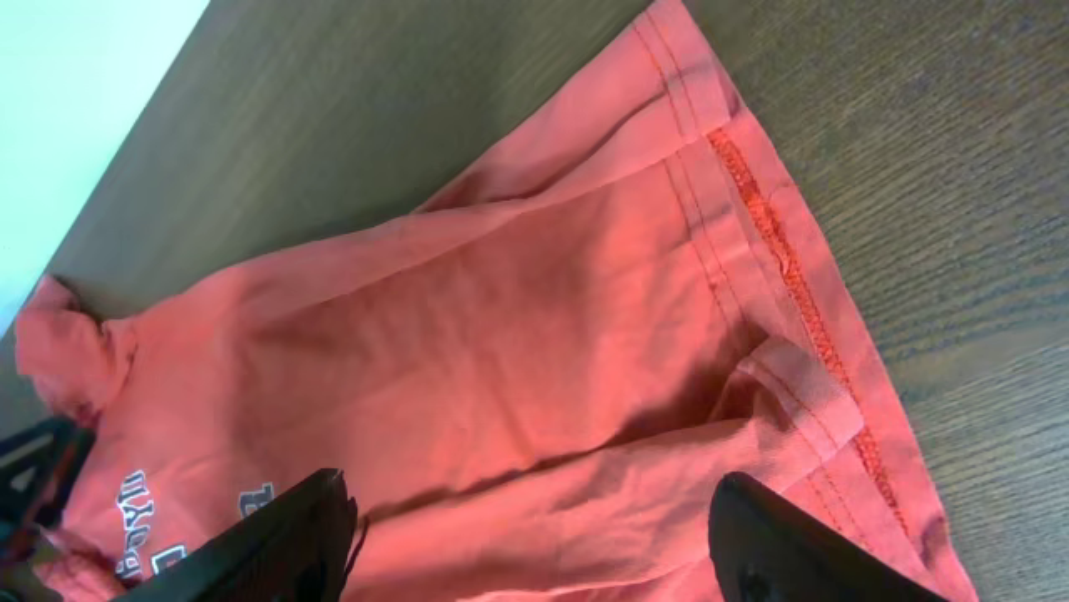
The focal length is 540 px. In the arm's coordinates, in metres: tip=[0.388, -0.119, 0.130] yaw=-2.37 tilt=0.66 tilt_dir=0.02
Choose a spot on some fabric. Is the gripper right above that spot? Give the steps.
Fabric: pixel (573, 343)
Going straight down, the gripper lands at: (700, 389)
Offset right in the picture: about -0.056 m
Offset up in the picture: about 0.015 m
Picture right, in the arm's axes = (cos(yaw), sin(yaw)) = (cos(-2.37), sin(-2.37)) = (-0.717, -0.697)
Picture up, in the arm's axes = (-sin(yaw), cos(yaw)) = (0.697, -0.717)
Move = offset right * picture right + offset up * picture up = -0.056 * (-0.717, -0.697) + 0.015 * (0.697, -0.717) = (0.051, 0.028) m
Target = tip + move = (0.388, -0.119) + (0.051, 0.028) = (0.439, -0.091) m
Length of the move = sqrt(0.051^2 + 0.028^2) = 0.058 m
Lined up (within 0.02 m)? 0.058 >= 0.02, so no
